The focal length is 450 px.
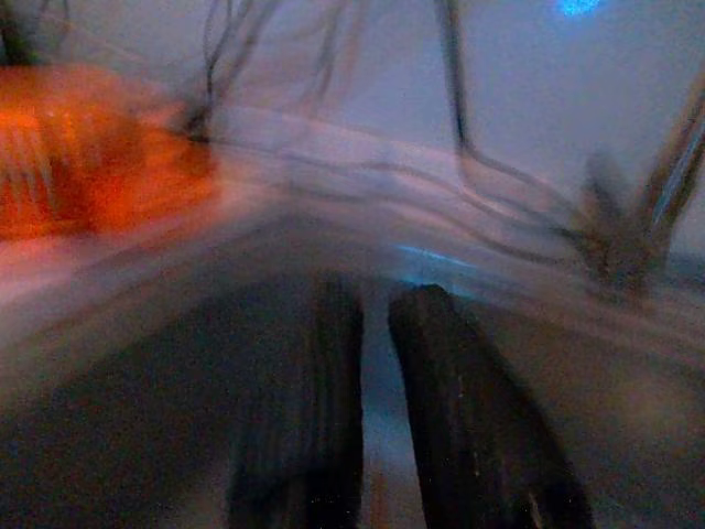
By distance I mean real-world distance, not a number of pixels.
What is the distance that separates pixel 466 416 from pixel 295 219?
0.28 meters

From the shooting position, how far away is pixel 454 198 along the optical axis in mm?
369

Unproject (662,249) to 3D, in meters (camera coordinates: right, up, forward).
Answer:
(0.234, 0.007, 0.325)

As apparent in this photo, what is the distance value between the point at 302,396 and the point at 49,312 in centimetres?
19.8

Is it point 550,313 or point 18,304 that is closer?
point 18,304

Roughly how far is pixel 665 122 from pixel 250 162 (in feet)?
1.10

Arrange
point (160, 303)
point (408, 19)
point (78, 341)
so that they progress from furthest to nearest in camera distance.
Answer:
point (408, 19)
point (160, 303)
point (78, 341)

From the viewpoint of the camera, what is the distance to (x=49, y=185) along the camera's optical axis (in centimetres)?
26.2

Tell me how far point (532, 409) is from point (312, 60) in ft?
1.25

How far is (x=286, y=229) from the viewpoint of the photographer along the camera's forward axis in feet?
1.06

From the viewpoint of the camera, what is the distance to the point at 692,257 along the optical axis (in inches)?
12.51

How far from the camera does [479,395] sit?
0.07m

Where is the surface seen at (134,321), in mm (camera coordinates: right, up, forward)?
(-113, -33, 228)

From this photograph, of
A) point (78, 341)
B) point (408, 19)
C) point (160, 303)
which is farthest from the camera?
point (408, 19)

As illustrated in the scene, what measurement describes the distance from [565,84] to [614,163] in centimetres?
6.7

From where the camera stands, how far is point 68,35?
485mm

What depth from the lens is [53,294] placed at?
218mm

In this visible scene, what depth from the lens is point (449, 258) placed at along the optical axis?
313 millimetres

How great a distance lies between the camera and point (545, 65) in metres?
0.31

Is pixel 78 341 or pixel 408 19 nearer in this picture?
pixel 78 341

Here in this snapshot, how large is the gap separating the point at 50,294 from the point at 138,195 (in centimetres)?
8.7

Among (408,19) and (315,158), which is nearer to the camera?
(408,19)

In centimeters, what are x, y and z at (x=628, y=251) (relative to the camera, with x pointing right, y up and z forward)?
(16.6, 0.4, 26.1)
